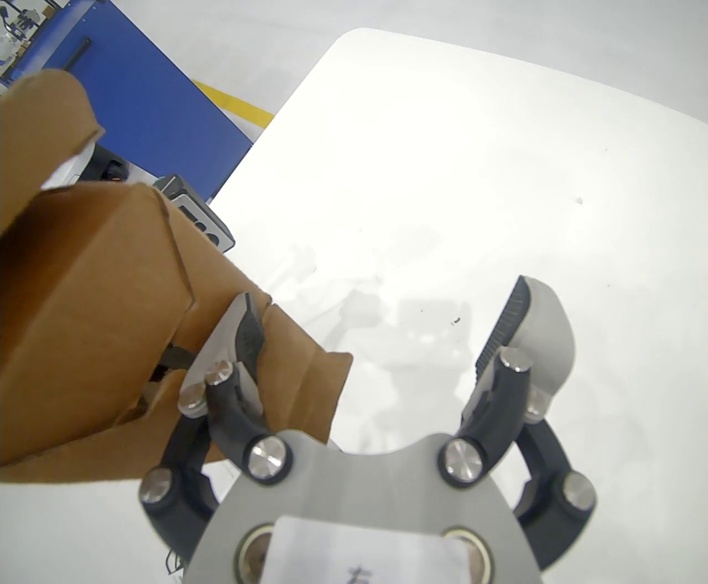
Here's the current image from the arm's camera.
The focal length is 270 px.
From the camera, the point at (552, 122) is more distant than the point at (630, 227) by 54mm.
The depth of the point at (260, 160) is 484mm.
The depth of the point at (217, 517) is 49mm.
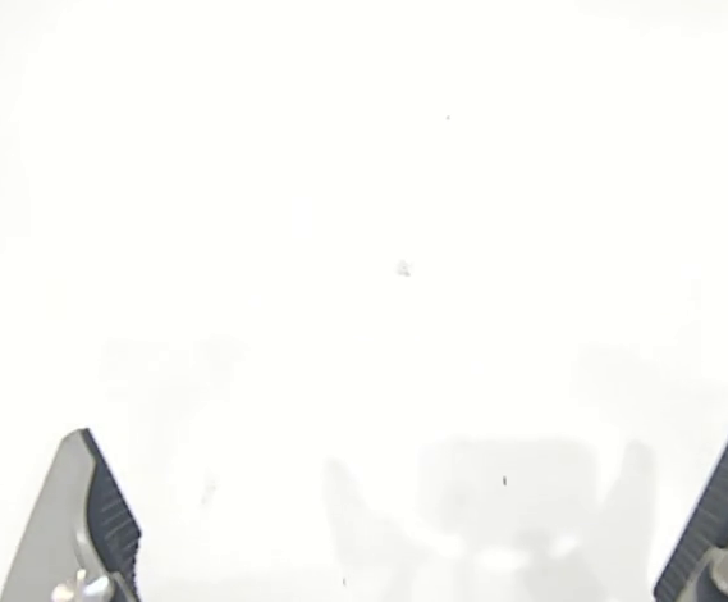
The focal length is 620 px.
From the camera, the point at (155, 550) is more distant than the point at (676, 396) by 44mm.
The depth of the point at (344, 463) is 258mm.
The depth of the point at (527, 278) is 263mm.
